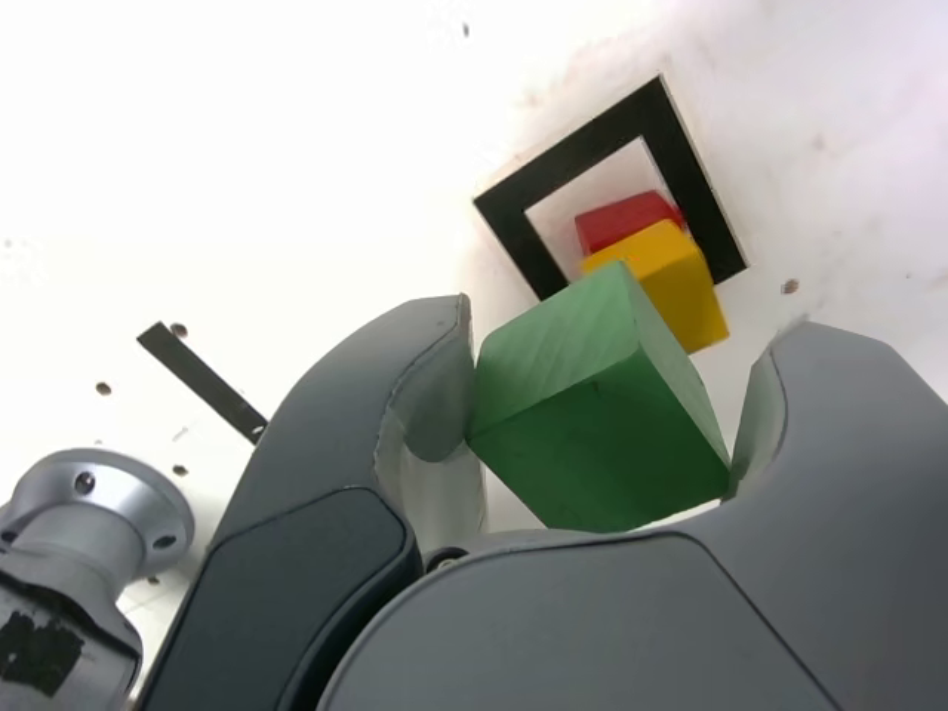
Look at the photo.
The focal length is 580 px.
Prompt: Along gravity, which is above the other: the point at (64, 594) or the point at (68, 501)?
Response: It's the point at (64, 594).

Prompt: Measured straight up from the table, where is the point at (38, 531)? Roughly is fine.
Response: It's 0.04 m up.

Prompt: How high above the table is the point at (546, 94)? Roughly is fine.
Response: It's 0.00 m up.

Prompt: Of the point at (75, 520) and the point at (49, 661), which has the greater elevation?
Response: The point at (49, 661) is higher.

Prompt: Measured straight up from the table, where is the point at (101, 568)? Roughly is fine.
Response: It's 0.05 m up.

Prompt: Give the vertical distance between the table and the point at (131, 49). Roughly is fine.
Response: It's 0.00 m up.

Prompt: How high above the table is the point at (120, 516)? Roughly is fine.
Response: It's 0.02 m up.

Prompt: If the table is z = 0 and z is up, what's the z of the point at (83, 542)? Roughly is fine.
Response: It's 0.05 m up.

